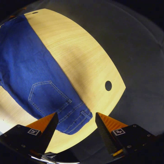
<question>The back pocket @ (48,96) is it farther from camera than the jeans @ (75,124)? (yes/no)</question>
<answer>no</answer>
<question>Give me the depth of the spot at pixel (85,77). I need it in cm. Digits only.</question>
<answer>27.3</answer>
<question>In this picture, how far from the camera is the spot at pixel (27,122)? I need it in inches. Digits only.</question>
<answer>5.8</answer>
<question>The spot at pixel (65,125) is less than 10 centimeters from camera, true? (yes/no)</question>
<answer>no</answer>
